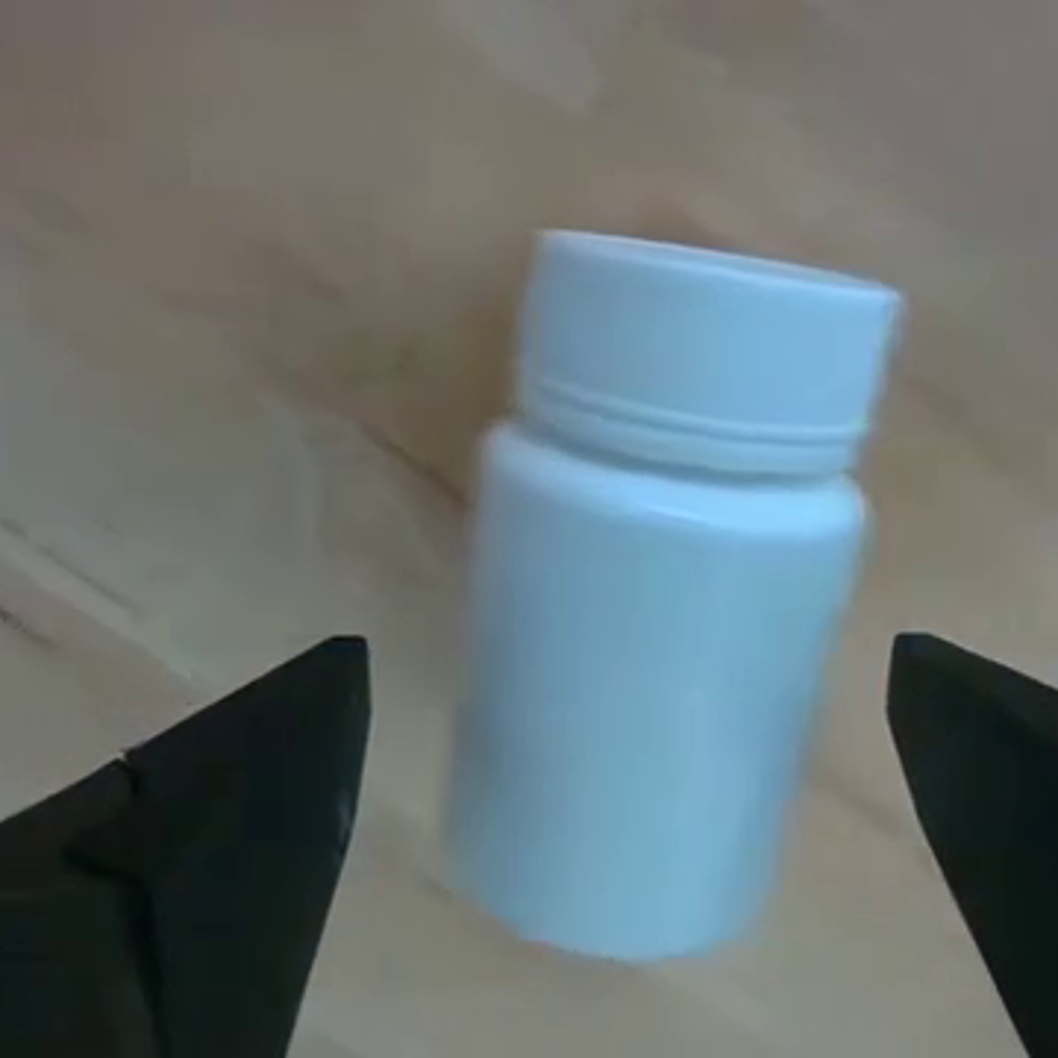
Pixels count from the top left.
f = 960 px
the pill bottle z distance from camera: 88 millimetres
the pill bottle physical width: 37 millimetres
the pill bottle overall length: 70 millimetres
